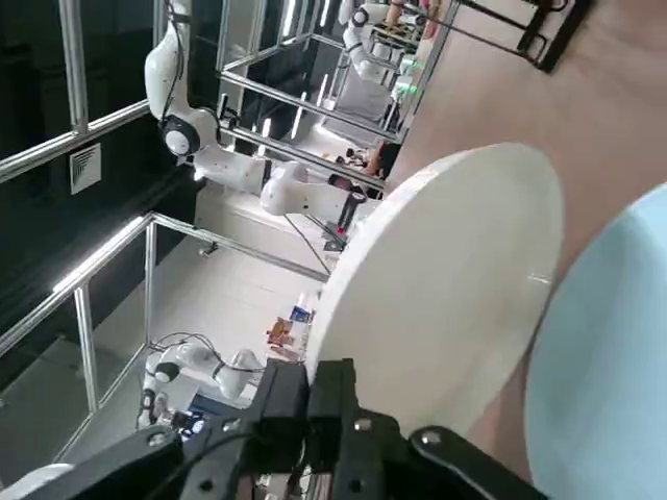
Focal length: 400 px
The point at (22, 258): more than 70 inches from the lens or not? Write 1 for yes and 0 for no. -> 1
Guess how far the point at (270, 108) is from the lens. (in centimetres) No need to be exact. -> Maybe 688 centimetres.
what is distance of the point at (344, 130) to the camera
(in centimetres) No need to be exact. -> Around 622 centimetres.
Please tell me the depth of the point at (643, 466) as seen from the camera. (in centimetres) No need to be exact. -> I'd say 13 centimetres.
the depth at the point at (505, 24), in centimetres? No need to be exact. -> Its depth is about 66 centimetres.
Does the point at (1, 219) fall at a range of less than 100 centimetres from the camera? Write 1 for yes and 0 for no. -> 0
